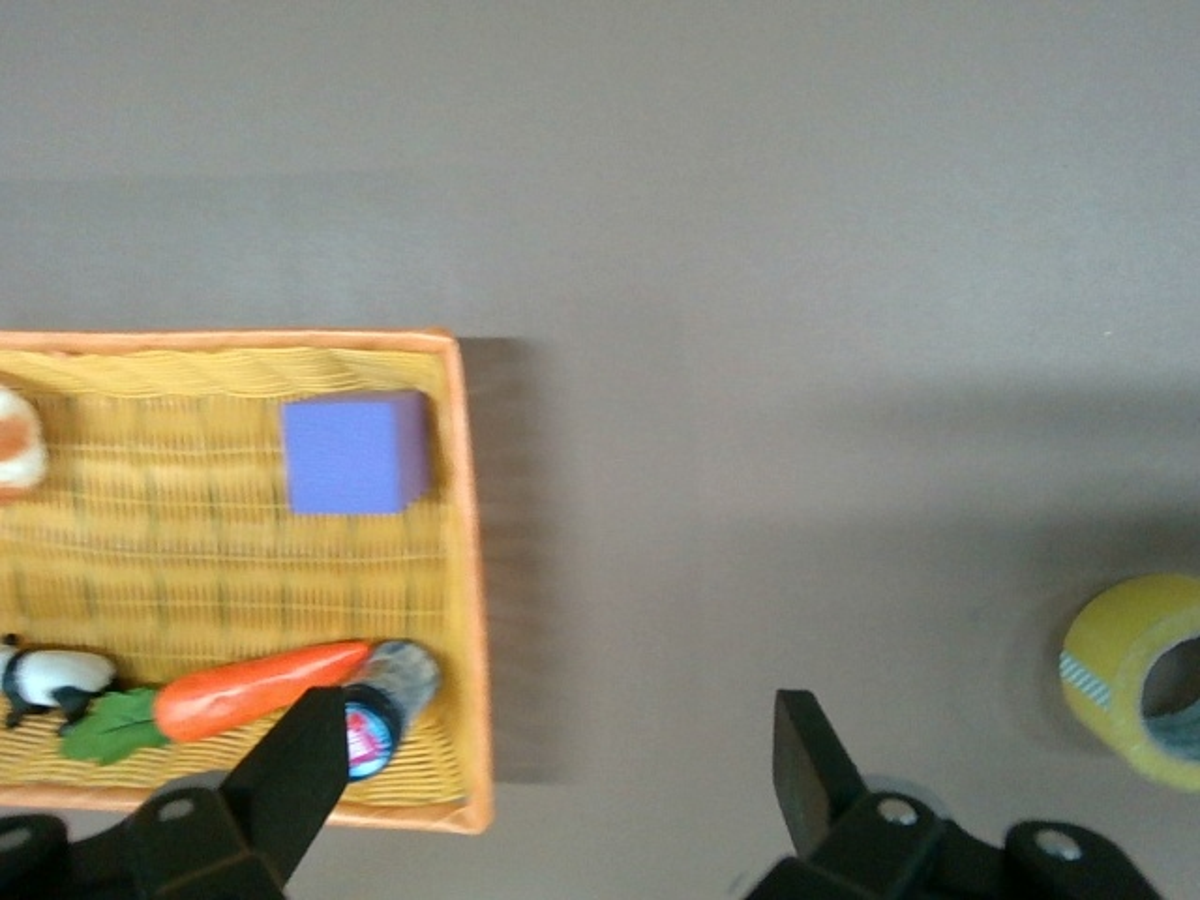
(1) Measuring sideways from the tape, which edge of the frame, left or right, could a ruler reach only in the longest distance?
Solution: left
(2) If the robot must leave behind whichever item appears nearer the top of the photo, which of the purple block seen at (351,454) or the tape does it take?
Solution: the tape
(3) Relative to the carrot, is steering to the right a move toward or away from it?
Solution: away from
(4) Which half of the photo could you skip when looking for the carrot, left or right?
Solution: right
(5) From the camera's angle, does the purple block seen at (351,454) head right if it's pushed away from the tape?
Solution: no
